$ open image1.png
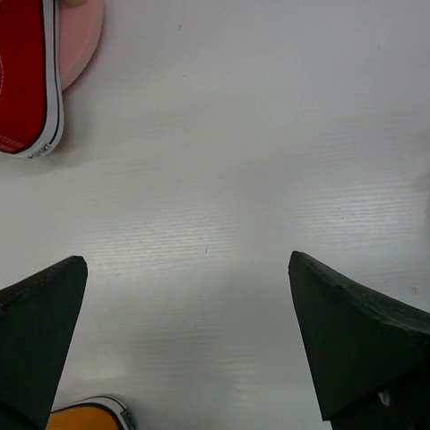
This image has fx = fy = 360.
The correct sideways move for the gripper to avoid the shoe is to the right.
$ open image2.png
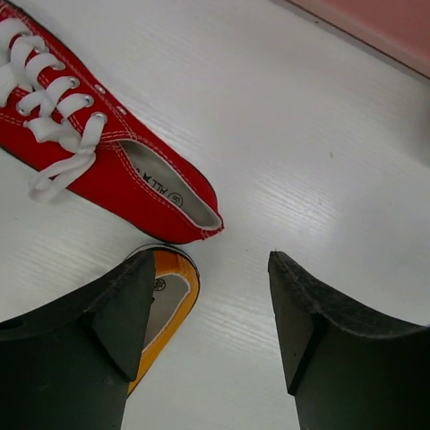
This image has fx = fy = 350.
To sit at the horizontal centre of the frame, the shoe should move right.
